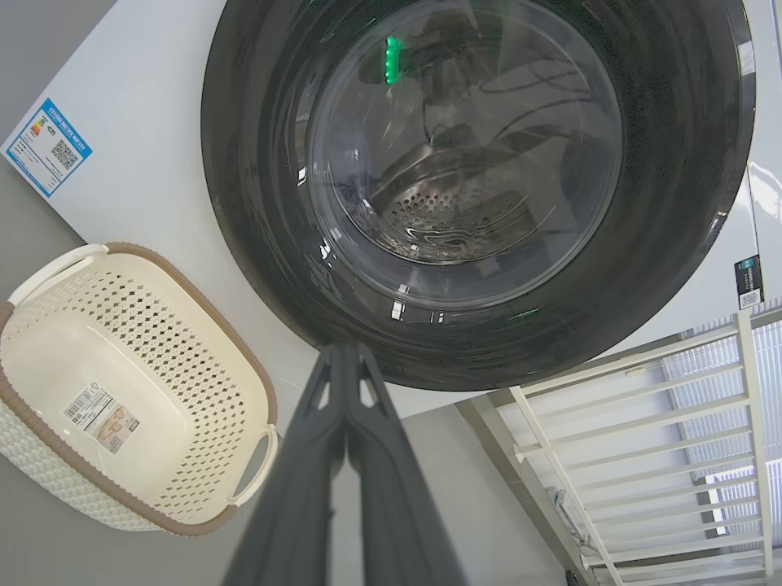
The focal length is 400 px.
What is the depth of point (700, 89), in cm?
27.2
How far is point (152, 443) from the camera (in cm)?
46.9
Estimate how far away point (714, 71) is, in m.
0.263
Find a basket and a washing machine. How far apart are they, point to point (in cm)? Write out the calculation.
Basket: pixel (119, 400), depth ≈ 45.8 cm
Washing machine: pixel (492, 185), depth ≈ 39.0 cm
Difference in the image plane ≈ 47.1 cm
Depth difference = 45.8 - 39.0 = 6.8 cm
Total distance = √(difference in the image plane² + depth difference²) = √(47.1² + 6.8²) = 47.6 cm
